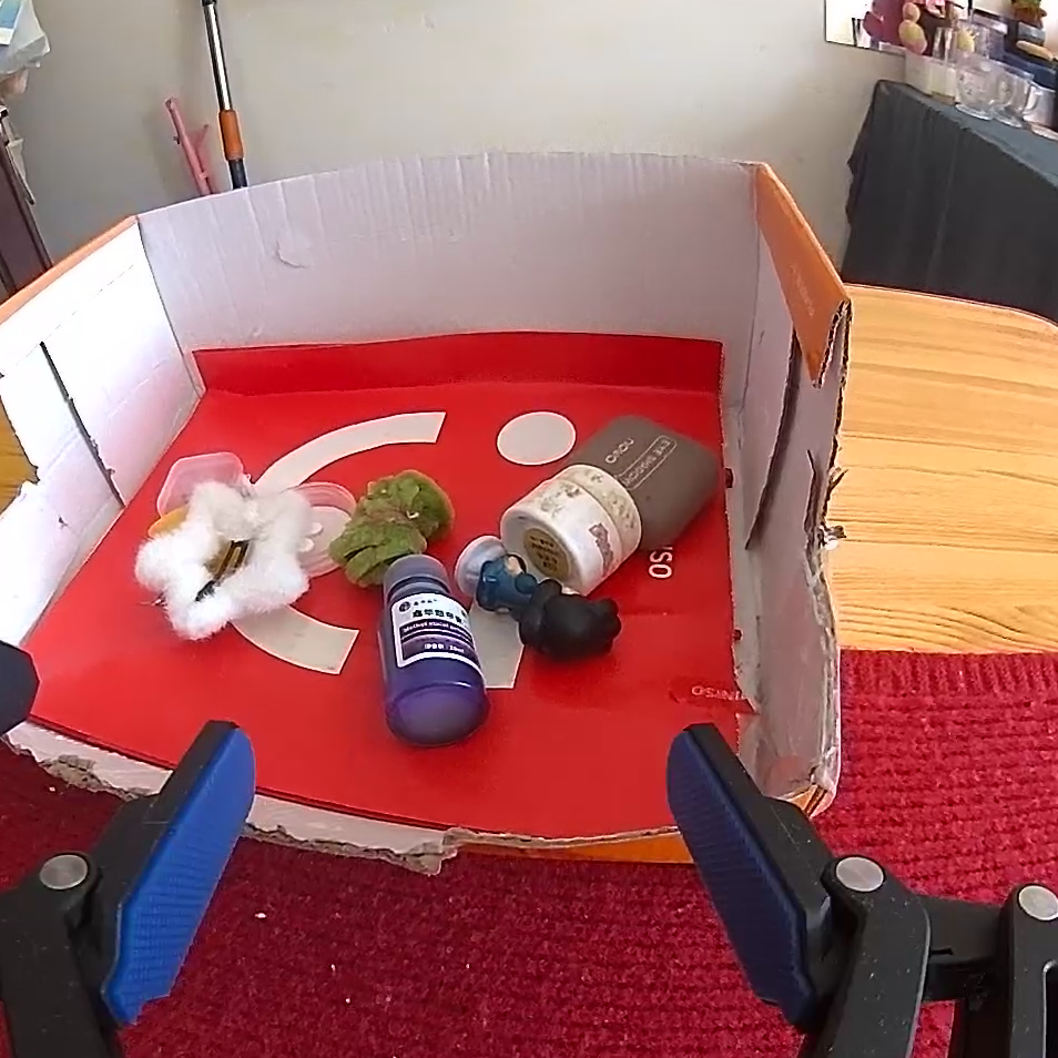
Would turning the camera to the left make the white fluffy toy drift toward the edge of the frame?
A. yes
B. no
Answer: B.
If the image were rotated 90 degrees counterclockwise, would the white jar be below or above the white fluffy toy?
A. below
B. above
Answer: B.
